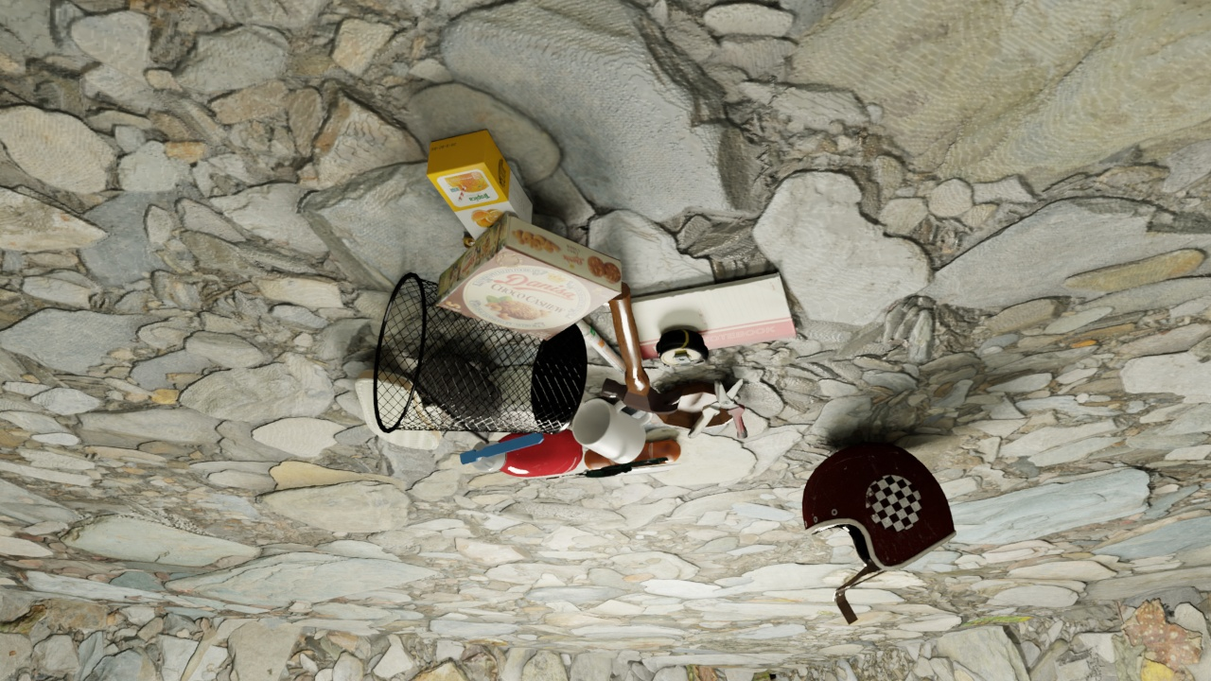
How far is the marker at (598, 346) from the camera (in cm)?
114.5
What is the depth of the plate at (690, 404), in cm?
129.2
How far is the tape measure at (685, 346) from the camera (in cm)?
111.2
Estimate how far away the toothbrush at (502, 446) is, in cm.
114.4
